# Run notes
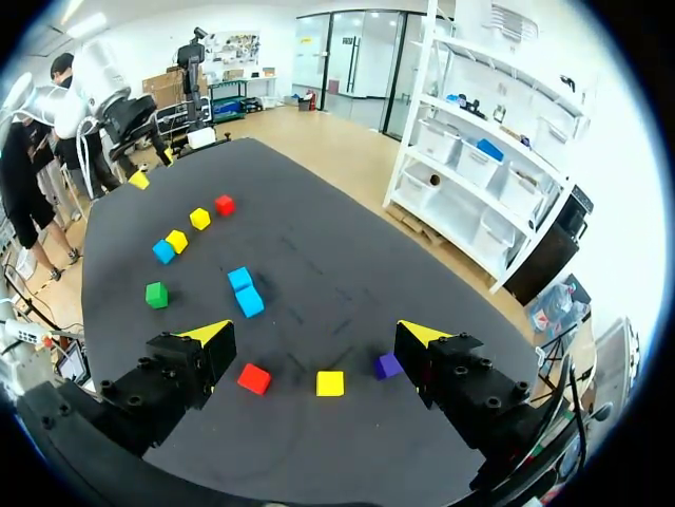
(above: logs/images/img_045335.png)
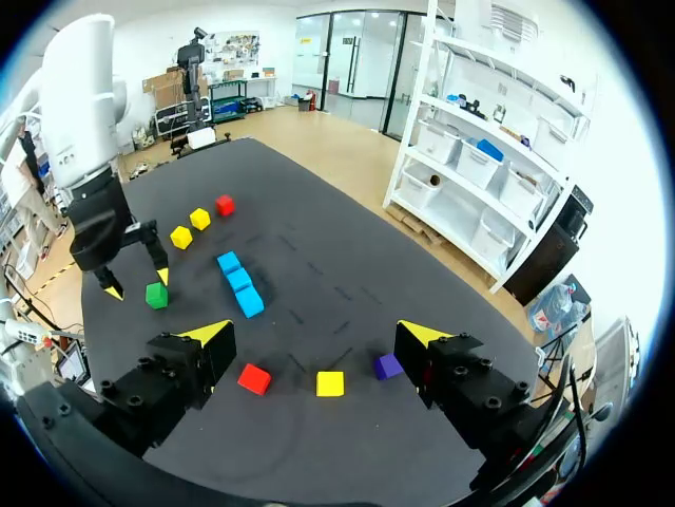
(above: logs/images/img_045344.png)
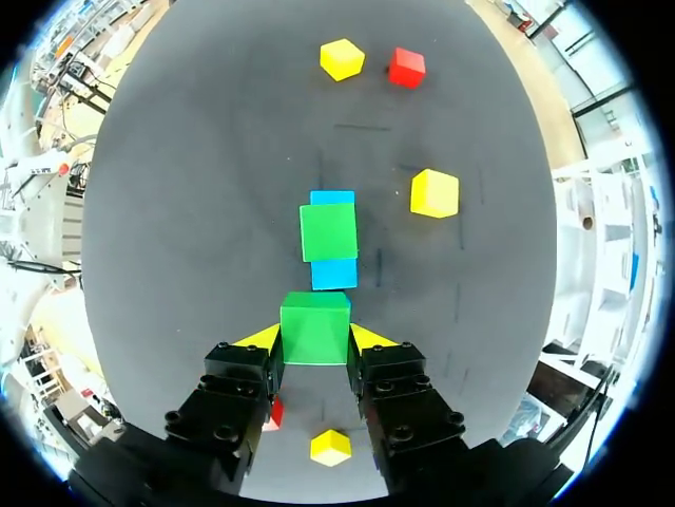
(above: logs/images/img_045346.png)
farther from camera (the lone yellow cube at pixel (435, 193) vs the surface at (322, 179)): the surface at (322, 179)
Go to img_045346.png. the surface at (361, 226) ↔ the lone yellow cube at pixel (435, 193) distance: 2.5 in
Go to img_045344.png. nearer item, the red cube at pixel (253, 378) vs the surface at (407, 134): the red cube at pixel (253, 378)
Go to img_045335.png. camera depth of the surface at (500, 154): 40.7 in
